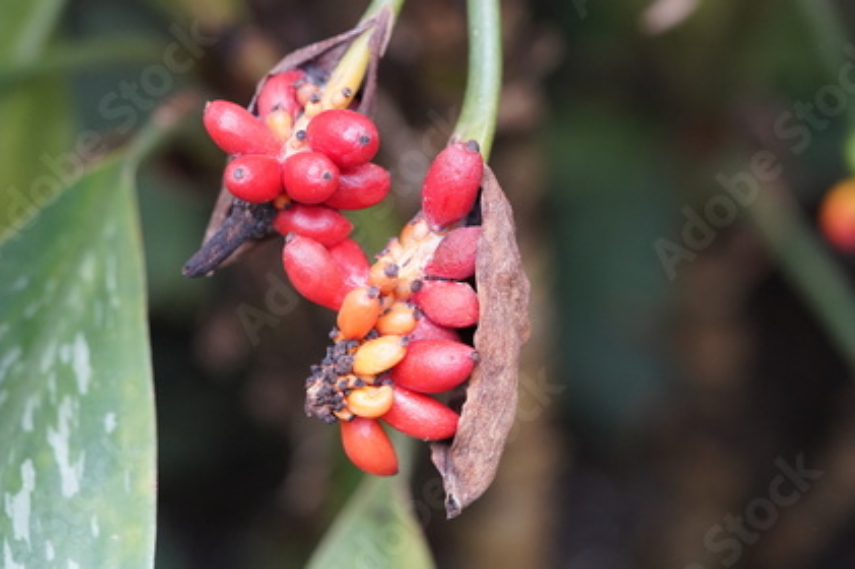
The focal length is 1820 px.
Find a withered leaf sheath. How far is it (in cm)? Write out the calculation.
Position in the image: (492, 354)
Endpoints: (468, 504), (496, 179)
Size in the image = √((496 - 468)² + (504 - 179)²) = 326 px
Real size ≈ 4.0 cm
Depth = focal length · real size / size in the image = 1820 · 4.0 / 326 = 22.3 cm
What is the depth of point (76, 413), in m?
0.26
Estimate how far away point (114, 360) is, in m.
0.26
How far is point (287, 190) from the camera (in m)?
0.23
